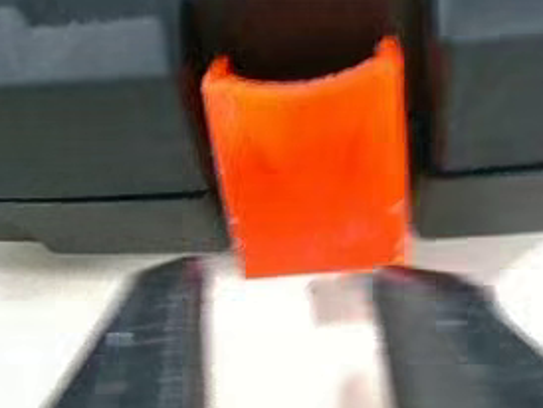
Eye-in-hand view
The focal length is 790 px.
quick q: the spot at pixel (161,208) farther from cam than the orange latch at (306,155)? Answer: yes
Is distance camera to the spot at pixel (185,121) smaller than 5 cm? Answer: no
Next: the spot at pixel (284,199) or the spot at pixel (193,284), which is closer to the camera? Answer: the spot at pixel (193,284)
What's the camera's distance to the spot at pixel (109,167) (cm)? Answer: 13.3 cm
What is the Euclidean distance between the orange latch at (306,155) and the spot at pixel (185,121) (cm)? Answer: 2.0 cm
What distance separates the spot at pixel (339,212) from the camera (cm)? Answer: 12.5 cm
